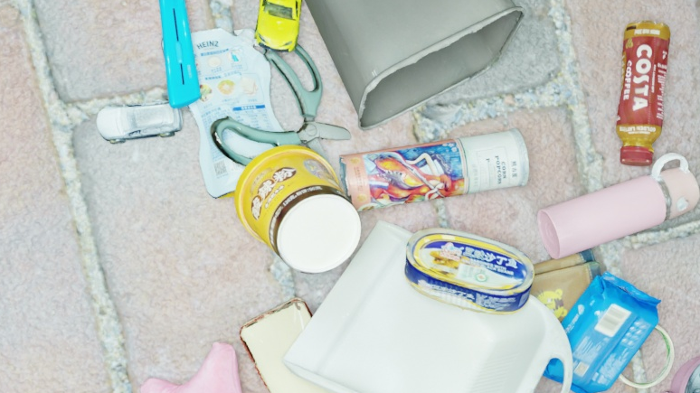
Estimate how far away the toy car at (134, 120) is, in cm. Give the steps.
Opposite edges: (96, 125), (182, 120)
Physical span across the line of sight ≈ 9.5 cm
Span in the image = √((182 - 96)² + (125 - 120)²) = 86 px
Focal length ≈ 830 px
Distance from the camera = focal length · physical span / span in the image = 830 · 9.5 / 86 = 91.7 cm
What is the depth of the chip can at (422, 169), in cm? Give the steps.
Opposite edges: (343, 183), (527, 156)
Physical span across the line of sight ≈ 21.9 cm
Span in the image = √((527 - 343)² + (183 - 156)²) = 186 px
Distance from the camera = focal length · physical span / span in the image = 830 · 21.9 / 186 = 97.7 cm
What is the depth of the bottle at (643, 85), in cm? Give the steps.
Opposite edges: (648, 21), (636, 166)
Physical span across the line of sight ≈ 18.2 cm
Span in the image = √((648 - 636)² + (166 - 21)²) = 145 px
Distance from the camera = focal length · physical span / span in the image = 830 · 18.2 / 145 = 104.2 cm
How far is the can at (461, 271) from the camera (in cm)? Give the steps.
Opposite edges: (405, 253), (531, 288)
Physical span across the line of sight ≈ 14.6 cm
Span in the image = √((531 - 405)² + (288 - 253)²) = 131 px
Distance from the camera = focal length · physical span / span in the image = 830 · 14.6 / 131 = 92.5 cm
